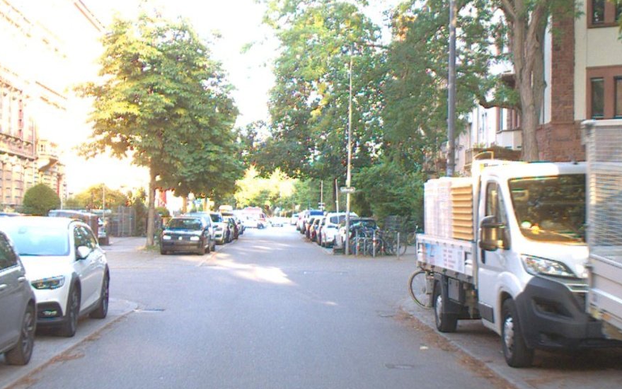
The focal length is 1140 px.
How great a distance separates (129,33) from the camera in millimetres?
48396

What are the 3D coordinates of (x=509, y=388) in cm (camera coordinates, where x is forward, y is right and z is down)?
(1071, 186, 174)

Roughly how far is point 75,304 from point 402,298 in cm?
942

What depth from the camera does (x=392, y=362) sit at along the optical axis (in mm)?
12565

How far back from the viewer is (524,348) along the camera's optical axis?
39.4 feet

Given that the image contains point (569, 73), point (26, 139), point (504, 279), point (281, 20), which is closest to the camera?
point (504, 279)

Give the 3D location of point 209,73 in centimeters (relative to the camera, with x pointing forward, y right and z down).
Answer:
(4638, -411, -468)

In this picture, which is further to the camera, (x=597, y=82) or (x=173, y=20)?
(x=597, y=82)

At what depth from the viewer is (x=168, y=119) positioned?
46714 millimetres

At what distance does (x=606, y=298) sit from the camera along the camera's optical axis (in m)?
8.59

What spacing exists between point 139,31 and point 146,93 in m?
2.74

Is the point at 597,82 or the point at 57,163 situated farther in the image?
the point at 57,163

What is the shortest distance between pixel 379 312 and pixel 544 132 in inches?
1354

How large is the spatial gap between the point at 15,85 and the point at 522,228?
54756 millimetres

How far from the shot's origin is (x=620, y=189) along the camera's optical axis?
8.32 m

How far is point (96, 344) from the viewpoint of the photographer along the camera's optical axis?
1419cm

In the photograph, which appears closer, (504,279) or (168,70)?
(504,279)

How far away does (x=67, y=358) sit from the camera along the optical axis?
12686 mm

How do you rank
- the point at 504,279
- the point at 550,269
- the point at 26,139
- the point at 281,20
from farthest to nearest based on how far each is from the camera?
the point at 26,139, the point at 281,20, the point at 504,279, the point at 550,269

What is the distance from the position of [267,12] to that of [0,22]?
26.3 metres

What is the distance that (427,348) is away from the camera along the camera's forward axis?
14.0m

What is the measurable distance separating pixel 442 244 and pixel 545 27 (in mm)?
27730

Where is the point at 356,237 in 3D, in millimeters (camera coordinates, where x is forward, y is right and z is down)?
(47653, 1889, 1738)
